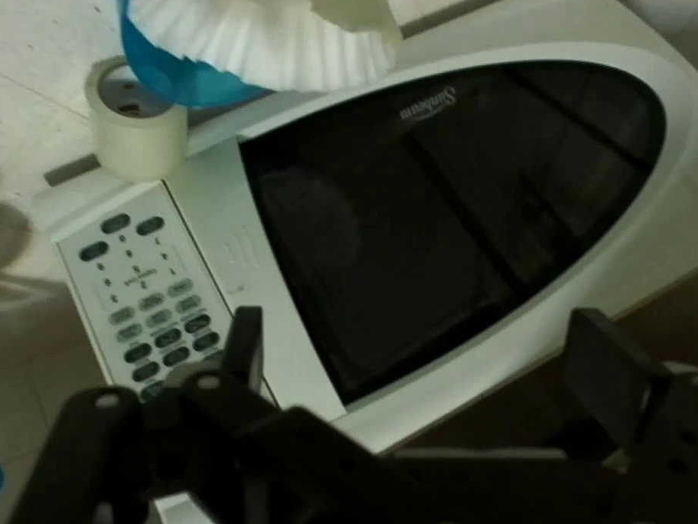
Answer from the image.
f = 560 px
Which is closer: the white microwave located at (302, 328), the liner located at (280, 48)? The liner is closer.
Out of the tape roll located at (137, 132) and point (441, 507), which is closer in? Point (441, 507), by the look of it.
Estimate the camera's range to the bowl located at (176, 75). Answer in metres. 0.305 m.
